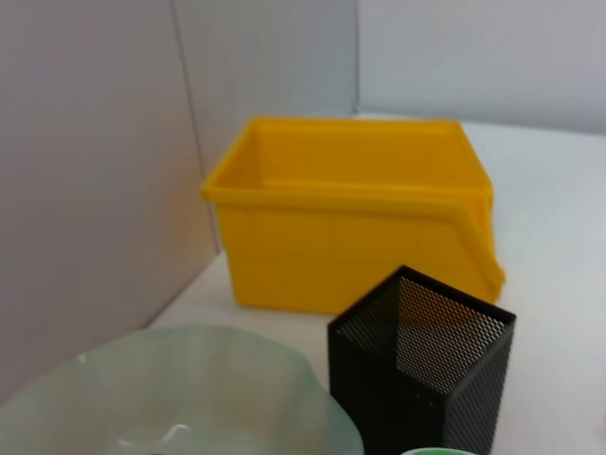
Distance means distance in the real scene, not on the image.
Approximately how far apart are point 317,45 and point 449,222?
1.234 ft

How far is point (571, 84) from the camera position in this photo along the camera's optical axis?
726 mm

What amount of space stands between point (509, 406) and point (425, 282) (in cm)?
12.1

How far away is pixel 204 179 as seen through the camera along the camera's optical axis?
1.681ft

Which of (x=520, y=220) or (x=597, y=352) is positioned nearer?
(x=597, y=352)

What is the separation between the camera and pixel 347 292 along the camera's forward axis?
17.76 inches

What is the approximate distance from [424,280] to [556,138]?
0.450 meters

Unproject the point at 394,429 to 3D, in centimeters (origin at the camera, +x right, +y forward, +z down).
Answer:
(5.0, 29.7, 10.2)

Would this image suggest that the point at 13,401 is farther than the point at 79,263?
No

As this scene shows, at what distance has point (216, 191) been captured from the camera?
1.342ft

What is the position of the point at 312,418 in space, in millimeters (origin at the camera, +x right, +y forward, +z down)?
(9, 329, 107)

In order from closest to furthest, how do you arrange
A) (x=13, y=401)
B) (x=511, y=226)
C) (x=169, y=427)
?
(x=13, y=401), (x=169, y=427), (x=511, y=226)

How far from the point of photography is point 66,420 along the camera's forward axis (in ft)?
1.157

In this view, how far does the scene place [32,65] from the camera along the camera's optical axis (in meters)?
0.332

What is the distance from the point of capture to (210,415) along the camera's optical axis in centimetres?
37.9

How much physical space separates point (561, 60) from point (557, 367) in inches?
18.04

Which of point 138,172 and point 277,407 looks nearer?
point 277,407

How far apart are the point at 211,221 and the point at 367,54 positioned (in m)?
0.393

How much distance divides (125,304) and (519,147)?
1.577ft

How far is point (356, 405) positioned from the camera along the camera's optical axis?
0.310 meters

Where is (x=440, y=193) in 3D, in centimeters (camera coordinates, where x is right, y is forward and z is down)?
(12.7, 51.1, -3.2)

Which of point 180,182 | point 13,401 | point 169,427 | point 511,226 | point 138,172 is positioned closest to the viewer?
point 13,401

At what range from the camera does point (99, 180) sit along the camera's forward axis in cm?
39.6
